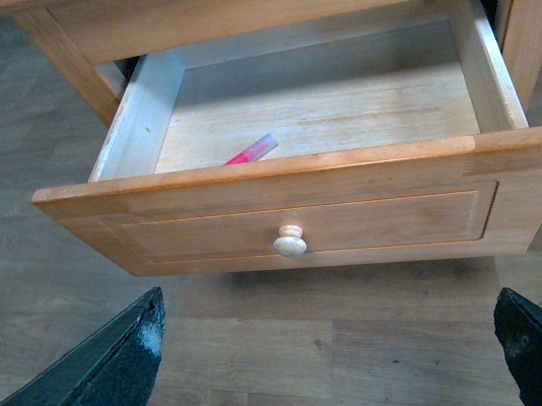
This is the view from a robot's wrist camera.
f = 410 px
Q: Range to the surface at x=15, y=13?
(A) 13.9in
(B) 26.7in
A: (A) 13.9in
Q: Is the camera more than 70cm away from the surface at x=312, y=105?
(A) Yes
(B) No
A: (B) No
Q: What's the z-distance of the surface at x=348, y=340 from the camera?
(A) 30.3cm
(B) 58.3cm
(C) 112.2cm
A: (B) 58.3cm
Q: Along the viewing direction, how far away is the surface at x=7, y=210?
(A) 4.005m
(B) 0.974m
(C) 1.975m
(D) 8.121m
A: (B) 0.974m
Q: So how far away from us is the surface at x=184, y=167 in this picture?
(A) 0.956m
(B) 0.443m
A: (B) 0.443m
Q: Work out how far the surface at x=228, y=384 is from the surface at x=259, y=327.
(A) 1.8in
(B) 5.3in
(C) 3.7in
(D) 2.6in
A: (C) 3.7in
